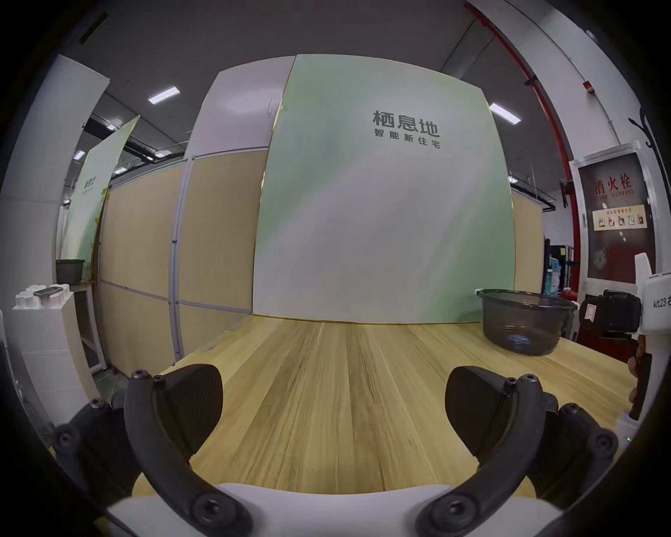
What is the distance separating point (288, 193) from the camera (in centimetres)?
67.9

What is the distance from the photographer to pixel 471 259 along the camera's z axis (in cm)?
68.7

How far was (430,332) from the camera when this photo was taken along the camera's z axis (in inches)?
23.96

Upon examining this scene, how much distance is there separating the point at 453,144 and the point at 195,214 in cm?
117.2

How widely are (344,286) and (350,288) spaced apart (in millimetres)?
22

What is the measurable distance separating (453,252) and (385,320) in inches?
14.57

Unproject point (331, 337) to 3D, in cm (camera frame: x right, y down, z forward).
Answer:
(-1.3, 19.7, 56.0)

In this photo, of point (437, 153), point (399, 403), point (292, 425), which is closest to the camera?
point (292, 425)

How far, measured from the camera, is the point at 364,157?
68.0 centimetres

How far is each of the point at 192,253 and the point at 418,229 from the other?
2.979ft

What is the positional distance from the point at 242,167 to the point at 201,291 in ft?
1.74

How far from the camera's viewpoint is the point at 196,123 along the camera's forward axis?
2.251 ft

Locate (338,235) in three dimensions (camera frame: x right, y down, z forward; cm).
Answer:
(1.0, -12.0, 68.4)

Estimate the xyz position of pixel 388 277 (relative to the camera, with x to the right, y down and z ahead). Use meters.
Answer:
(0.185, 0.028, 0.688)

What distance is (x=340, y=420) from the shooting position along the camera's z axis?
23.2 cm

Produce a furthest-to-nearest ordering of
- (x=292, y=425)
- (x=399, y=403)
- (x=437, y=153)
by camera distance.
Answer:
(x=437, y=153), (x=399, y=403), (x=292, y=425)

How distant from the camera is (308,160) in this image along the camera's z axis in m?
0.68

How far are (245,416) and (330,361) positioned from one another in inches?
9.10

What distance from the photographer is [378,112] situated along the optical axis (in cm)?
67.8

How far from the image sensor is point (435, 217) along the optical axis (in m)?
0.69

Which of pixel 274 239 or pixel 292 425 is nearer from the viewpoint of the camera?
pixel 292 425

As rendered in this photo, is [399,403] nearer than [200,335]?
Yes

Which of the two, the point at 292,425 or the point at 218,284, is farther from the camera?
the point at 218,284
